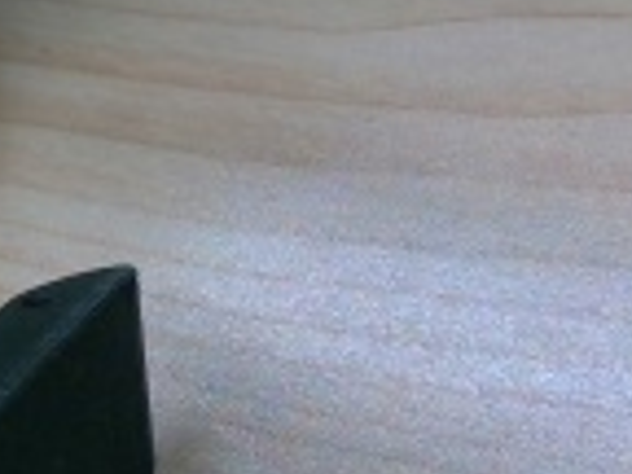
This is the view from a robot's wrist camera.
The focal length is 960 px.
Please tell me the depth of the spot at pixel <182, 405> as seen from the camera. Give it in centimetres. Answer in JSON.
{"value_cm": 15.0}
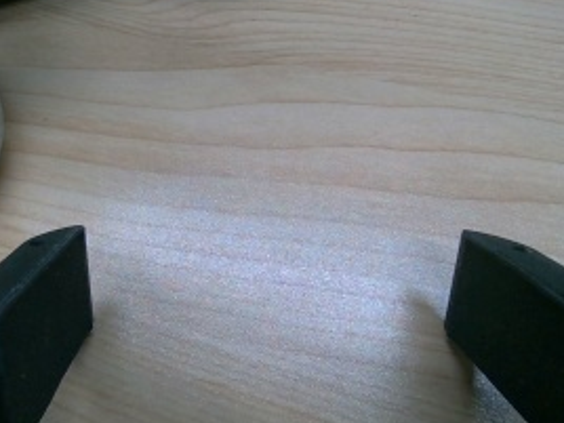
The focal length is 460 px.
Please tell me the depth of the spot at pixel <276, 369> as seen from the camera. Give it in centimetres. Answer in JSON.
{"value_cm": 13.4}
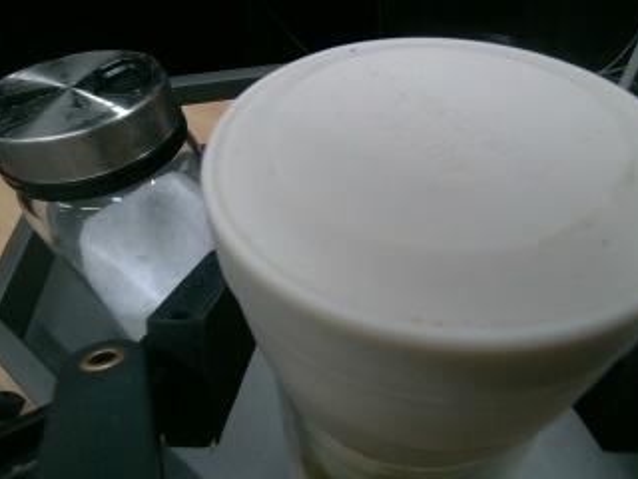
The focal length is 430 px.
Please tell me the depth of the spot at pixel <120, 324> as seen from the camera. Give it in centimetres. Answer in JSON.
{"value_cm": 18.1}
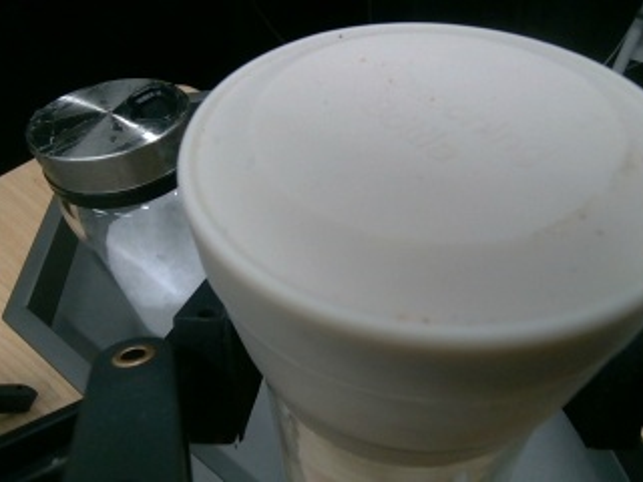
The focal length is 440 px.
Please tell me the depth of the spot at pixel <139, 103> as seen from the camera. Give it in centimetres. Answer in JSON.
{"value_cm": 15.7}
